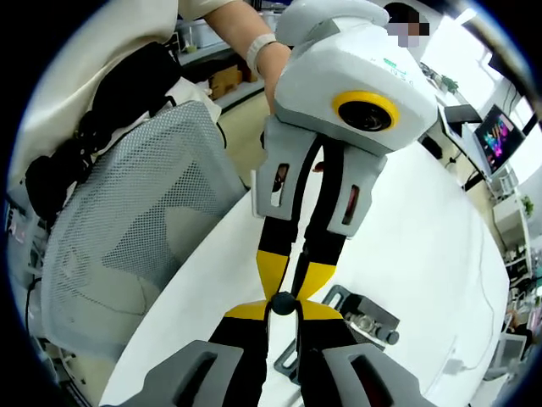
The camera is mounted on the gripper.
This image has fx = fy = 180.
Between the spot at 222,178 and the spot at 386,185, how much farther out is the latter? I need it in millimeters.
From the viewpoint, the spot at 386,185 is farther than the spot at 222,178 by approximately 68 millimetres.
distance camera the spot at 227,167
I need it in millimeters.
Along the camera's viewing axis, the spot at 227,167 is 235 millimetres out.
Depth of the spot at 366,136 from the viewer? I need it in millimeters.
The camera sees the spot at 366,136 at a depth of 81 millimetres.
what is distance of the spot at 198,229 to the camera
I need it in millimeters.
From the viewpoint of this photo, the spot at 198,229 is 271 millimetres away.
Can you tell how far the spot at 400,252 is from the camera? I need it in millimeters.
Relative to the camera, the spot at 400,252 sits at a depth of 260 millimetres.
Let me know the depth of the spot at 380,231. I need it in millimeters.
As far as I can tell, the spot at 380,231 is 271 millimetres from the camera.
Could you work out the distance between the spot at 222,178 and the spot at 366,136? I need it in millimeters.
The segment joining the spot at 222,178 and the spot at 366,136 has a length of 206 millimetres.
